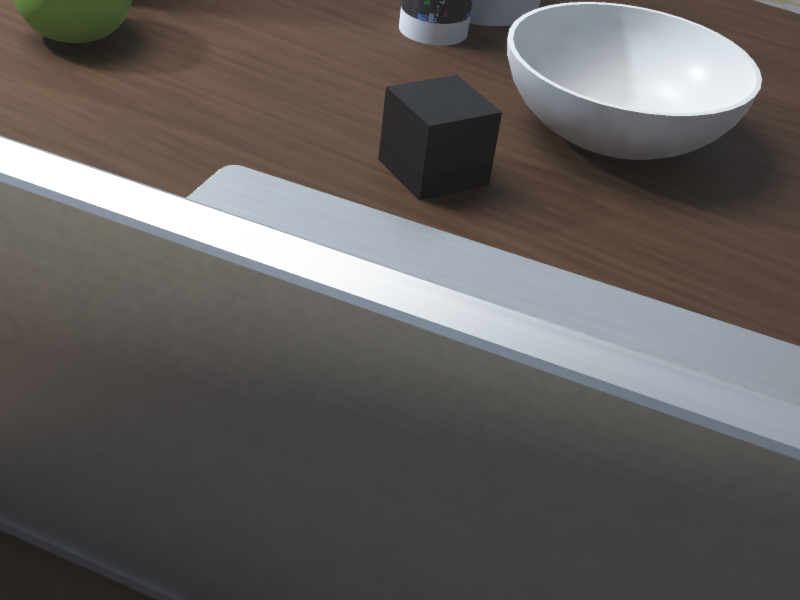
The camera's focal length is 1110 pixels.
Question: Depth to the cube at <438, 136>, please.
a) 313 millimetres b) 555 millimetres
Answer: b

Question: In this picture, how far from the camera is pixel <579, 324>?
a) 814 millimetres b) 486 millimetres
Answer: b

Question: how far between the cube at <438, 136> and the bowl at <629, 76>
a) 91 millimetres b) 399 millimetres c) 834 millimetres d) 191 millimetres
Answer: d

Question: how far away is the bowl at <629, 76> from the camera in this shot
a) 1941 millimetres b) 974 millimetres c) 1375 millimetres d) 689 millimetres
Answer: d

Question: Report the depth value at the laptop at <369, 406>.
a) 77 millimetres b) 183 millimetres c) 119 millimetres
Answer: b

Question: How far does the camera sit from pixel <704, 74>?
a) 119 millimetres b) 376 millimetres c) 212 millimetres d) 670 millimetres
Answer: d

Question: Estimate how far from the lens pixel <387, 252> is.
a) 3486 millimetres b) 514 millimetres c) 973 millimetres d) 1842 millimetres
Answer: b

Question: Say the depth of pixel <631, 64>.
a) 1092 millimetres b) 691 millimetres c) 437 millimetres
Answer: b

